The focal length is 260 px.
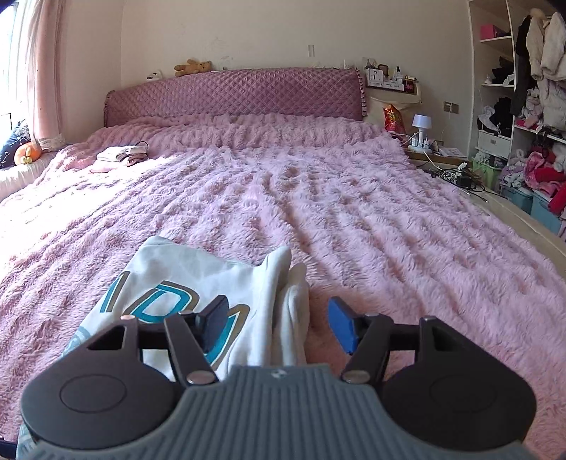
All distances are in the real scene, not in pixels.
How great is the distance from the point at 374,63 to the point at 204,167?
1.692 meters

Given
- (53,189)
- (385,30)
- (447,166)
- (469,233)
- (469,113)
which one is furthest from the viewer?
(469,113)

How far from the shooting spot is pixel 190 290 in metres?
0.290

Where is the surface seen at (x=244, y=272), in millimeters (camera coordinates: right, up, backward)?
(-42, -43, -316)

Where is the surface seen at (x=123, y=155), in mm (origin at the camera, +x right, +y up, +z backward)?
(-773, 408, -1106)

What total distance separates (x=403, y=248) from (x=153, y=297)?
0.343 metres

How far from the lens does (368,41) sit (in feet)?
5.240

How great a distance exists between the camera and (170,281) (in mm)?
298

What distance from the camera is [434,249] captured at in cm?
36.6

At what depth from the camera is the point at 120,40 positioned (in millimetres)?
1562

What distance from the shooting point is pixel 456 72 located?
1.618 meters

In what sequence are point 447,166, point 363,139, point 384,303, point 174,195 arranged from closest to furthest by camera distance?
point 384,303 < point 174,195 < point 447,166 < point 363,139

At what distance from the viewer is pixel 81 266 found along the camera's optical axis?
35.2 cm

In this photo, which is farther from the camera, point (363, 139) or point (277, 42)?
point (277, 42)

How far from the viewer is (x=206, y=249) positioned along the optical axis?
0.401m

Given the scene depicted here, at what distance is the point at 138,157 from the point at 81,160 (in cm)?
37.4

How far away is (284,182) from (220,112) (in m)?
1.283

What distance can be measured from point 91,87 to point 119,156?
1062 millimetres

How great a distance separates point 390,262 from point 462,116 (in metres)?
2.388

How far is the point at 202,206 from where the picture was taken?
22.52 inches

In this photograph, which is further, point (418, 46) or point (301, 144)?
point (418, 46)

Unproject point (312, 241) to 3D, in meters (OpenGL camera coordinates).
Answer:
(0.052, -0.006, -0.414)
